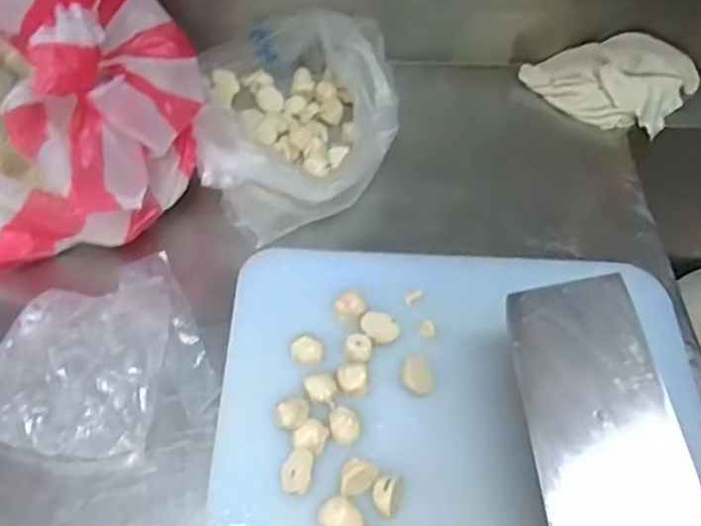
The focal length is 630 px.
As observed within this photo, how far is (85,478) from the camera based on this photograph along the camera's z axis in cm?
50.2

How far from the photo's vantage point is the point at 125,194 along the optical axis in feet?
1.792

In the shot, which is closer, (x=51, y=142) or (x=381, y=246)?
(x=51, y=142)

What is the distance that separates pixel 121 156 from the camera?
533 mm

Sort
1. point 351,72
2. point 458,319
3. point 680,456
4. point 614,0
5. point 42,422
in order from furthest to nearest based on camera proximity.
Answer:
point 614,0 → point 351,72 → point 458,319 → point 42,422 → point 680,456

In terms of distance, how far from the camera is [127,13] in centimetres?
57.6

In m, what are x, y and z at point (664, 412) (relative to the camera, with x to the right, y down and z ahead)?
(0.200, 0.096, 0.421)

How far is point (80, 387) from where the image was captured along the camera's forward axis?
502mm

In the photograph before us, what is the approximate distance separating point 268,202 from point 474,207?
0.239 metres

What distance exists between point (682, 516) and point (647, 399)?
71 millimetres

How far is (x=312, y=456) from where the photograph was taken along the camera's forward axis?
47.7cm

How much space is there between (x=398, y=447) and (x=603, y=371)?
167mm

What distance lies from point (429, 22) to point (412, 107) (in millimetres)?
108

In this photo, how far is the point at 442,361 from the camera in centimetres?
54.5

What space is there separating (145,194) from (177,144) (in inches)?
2.51

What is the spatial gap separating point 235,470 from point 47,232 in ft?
0.922

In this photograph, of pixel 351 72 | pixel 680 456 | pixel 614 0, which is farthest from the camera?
pixel 614 0

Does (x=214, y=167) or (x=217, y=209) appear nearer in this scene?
(x=214, y=167)

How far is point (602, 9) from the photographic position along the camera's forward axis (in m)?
0.774

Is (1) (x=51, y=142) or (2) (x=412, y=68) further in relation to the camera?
(2) (x=412, y=68)

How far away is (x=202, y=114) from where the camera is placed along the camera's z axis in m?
0.589

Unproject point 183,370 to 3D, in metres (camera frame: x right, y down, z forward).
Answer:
(-0.150, 0.097, 0.559)

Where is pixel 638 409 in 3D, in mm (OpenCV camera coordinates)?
(187, 96, 427)
